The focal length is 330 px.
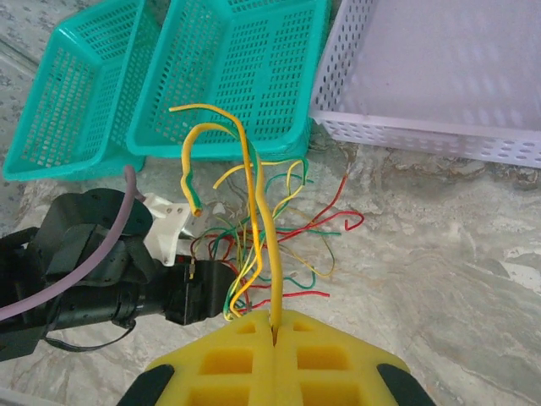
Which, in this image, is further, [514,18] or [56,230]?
[514,18]

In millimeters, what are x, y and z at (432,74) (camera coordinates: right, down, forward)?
(198, -159, 404)

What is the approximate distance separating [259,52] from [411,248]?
39.5 cm

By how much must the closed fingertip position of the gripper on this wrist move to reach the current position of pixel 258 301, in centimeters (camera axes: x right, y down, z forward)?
(-1.8, 8.7, 31.7)

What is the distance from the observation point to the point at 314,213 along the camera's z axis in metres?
0.416

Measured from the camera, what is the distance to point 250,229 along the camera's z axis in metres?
0.446

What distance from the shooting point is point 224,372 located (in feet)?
0.241

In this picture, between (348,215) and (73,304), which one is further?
(348,215)

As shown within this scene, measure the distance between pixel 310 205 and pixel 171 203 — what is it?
0.171 meters

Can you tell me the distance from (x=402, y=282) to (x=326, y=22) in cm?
31.7

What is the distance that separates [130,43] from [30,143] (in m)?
0.274

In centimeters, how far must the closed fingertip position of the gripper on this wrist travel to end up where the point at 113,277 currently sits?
21.5

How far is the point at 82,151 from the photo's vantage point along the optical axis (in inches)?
26.29

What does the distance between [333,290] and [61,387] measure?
1.475 feet

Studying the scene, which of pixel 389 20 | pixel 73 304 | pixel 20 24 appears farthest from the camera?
pixel 20 24

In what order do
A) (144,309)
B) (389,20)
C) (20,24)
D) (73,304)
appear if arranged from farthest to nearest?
(20,24)
(389,20)
(144,309)
(73,304)

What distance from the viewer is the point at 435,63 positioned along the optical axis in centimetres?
40.7

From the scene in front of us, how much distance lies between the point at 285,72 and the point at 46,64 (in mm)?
490

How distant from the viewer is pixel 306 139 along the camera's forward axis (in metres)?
0.421

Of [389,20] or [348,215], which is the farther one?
[389,20]

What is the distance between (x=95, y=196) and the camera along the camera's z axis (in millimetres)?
257

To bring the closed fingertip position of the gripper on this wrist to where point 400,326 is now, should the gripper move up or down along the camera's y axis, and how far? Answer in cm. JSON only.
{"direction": "down", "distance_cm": 9.1}

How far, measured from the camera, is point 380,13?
0.465m

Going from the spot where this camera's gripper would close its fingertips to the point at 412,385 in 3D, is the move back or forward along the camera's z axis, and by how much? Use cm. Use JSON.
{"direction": "back", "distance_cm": 3.6}

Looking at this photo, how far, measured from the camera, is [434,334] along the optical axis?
0.322m

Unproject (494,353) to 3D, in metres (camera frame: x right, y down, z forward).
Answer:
(0.204, 0.137, 0.298)

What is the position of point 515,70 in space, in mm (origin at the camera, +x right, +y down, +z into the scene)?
(272, -148, 365)
